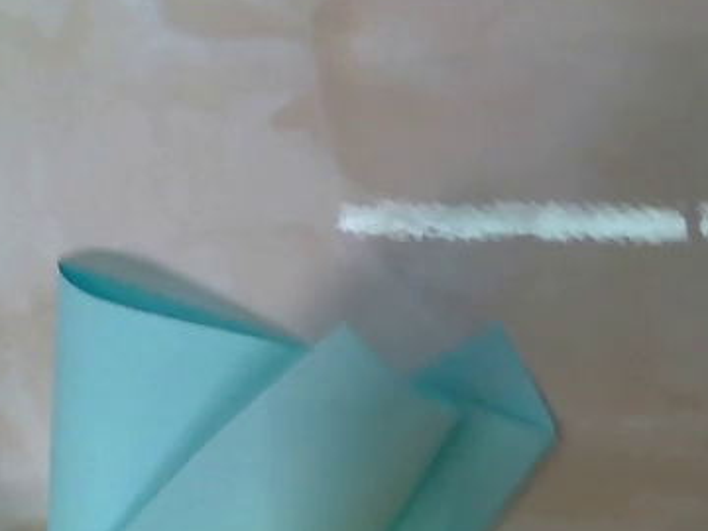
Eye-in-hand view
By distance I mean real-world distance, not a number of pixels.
The spot at pixel (99,187) and the spot at pixel (675,250) sit about 3.1 in from each other.
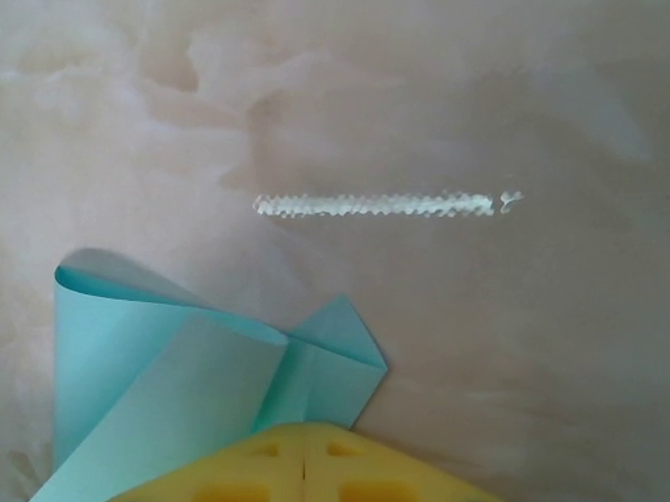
The spot at pixel (200,281) and the spot at pixel (304,203) sit about 1.1 in from each other.
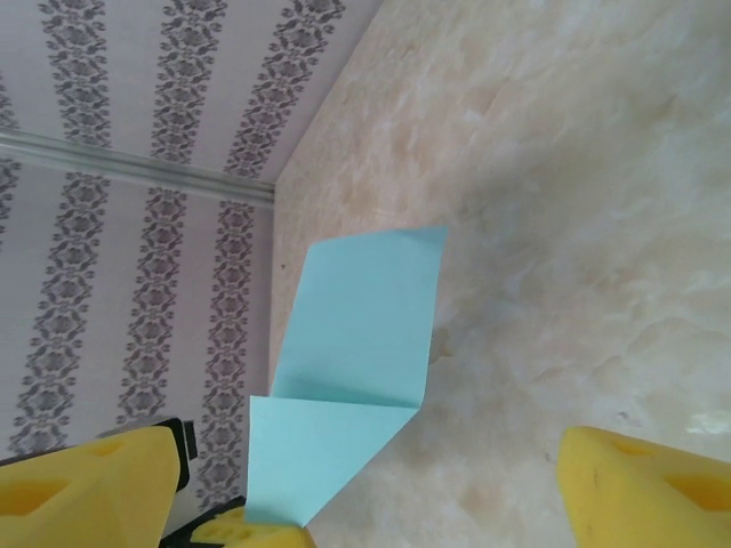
The spot at pixel (30,303) and the spot at pixel (199,66) sit about 18.2 in from each other.
